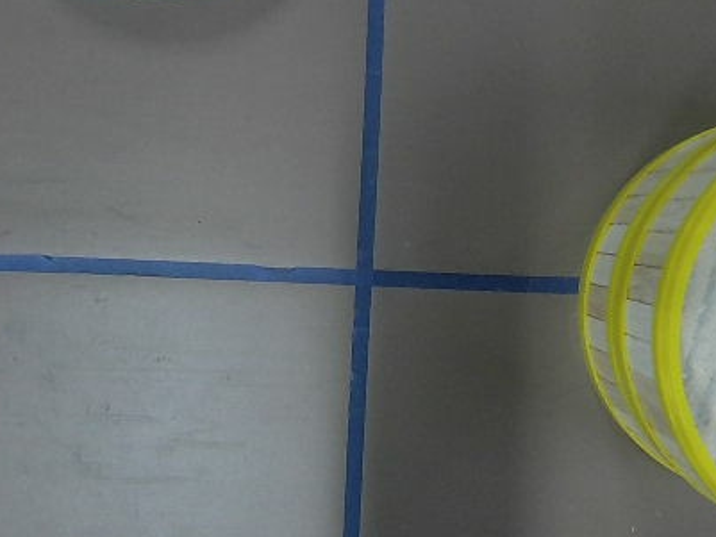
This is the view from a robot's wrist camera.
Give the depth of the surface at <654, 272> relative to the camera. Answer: about 16 in
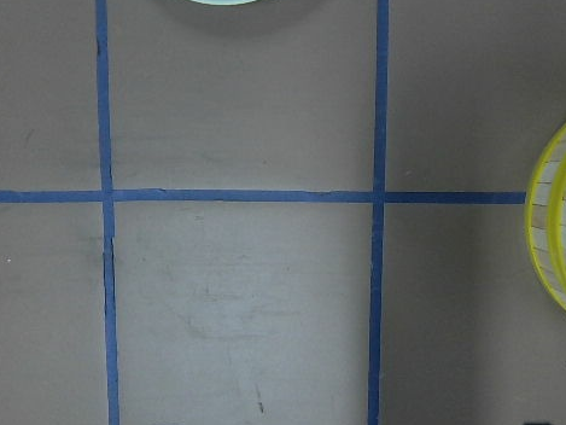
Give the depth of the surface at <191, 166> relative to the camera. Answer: about 20 in
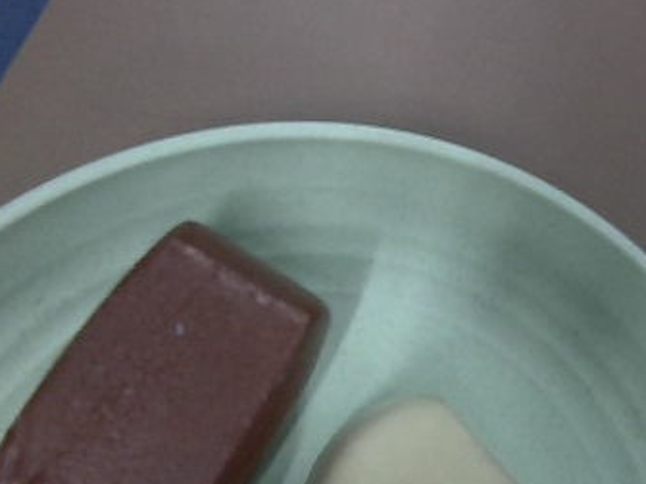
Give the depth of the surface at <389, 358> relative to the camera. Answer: about 8 in
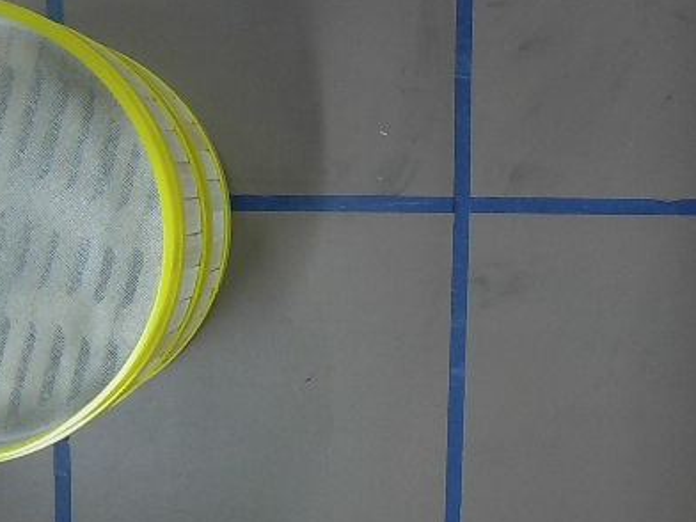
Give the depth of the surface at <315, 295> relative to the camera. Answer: about 20 in
